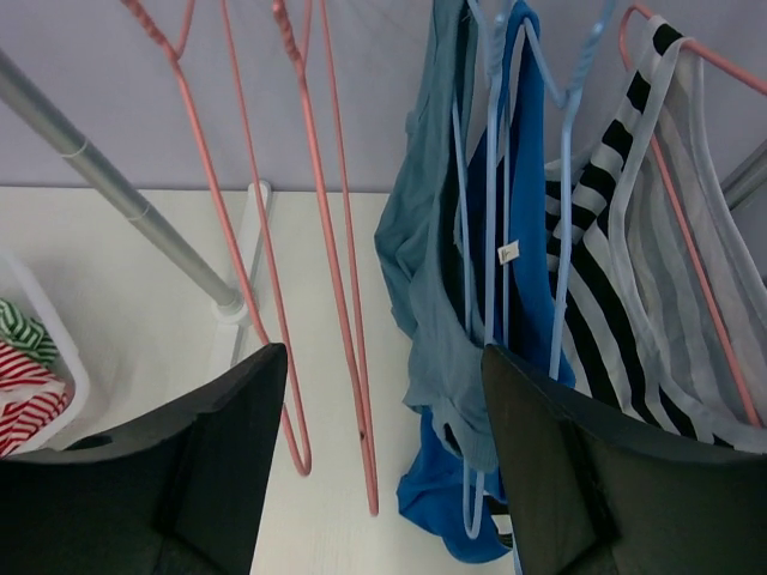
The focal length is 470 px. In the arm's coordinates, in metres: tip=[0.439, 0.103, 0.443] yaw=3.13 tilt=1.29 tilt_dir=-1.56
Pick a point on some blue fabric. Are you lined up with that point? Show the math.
Blue fabric: pixel (429, 488)
Spot straight below the gripper: (415, 459)
Gap right in the picture ≈ 0.014 m
Gap up in the picture ≈ -0.030 m
Picture right, in the arm's axes = (cos(yaw), sin(yaw)) = (cos(3.13), sin(3.13)) = (-1.000, 0.012)
Picture up, in the arm's axes = (-sin(yaw), cos(yaw)) = (-0.012, -1.000)
Move = gap right × picture right + gap up × picture up = 0.014 × (-1.000, 0.012) + (-0.030) × (-0.012, -1.000) = (-0.014, 0.030) m
Target = tip + move = (0.439, 0.103) + (-0.014, 0.030) = (0.425, 0.133) m
Length of the move = √((-0.014)² + 0.030²) = 0.033 m
Lined up (within 0.02 m)? 0.033 ≥ 0.02, so no
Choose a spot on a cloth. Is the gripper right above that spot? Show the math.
Cloth: pixel (642, 347)
Spot straight below the gripper: (415, 459)
Gap right in the picture ≈ 0.178 m
Gap up in the picture ≈ 0.061 m
Picture right, in the arm's axes = (cos(yaw), sin(yaw)) = (cos(3.13), sin(3.13)) = (-1.000, 0.012)
Picture up, in the arm's axes = (-sin(yaw), cos(yaw)) = (-0.012, -1.000)
Move = gap right × picture right + gap up × picture up = 0.178 × (-1.000, 0.012) + 0.061 × (-0.012, -1.000) = (-0.179, -0.059) m
Target = tip + move = (0.439, 0.103) + (-0.179, -0.059) = (0.260, 0.044) m
Length of the move = √((-0.179)² + (-0.059)²) = 0.188 m
Lined up (within 0.02 m)? 0.188 ≥ 0.02, so no
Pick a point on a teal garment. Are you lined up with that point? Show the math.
Teal garment: pixel (416, 234)
Spot straight below the gripper: (415, 459)
Gap right in the picture ≈ 0.009 m
Gap up in the picture ≈ 0.228 m
Picture right, in the arm's axes = (cos(yaw), sin(yaw)) = (cos(3.13), sin(3.13)) = (-1.000, 0.012)
Picture up, in the arm's axes = (-sin(yaw), cos(yaw)) = (-0.012, -1.000)
Move = gap right × picture right + gap up × picture up = 0.009 × (-1.000, 0.012) + 0.228 × (-0.012, -1.000) = (-0.012, -0.228) m
Target = tip + move = (0.439, 0.103) + (-0.012, -0.228) = (0.427, -0.125) m
Length of the move = √((-0.012)² + (-0.228)²) = 0.228 m
Lined up (within 0.02 m)? 0.228 ≥ 0.02, so no
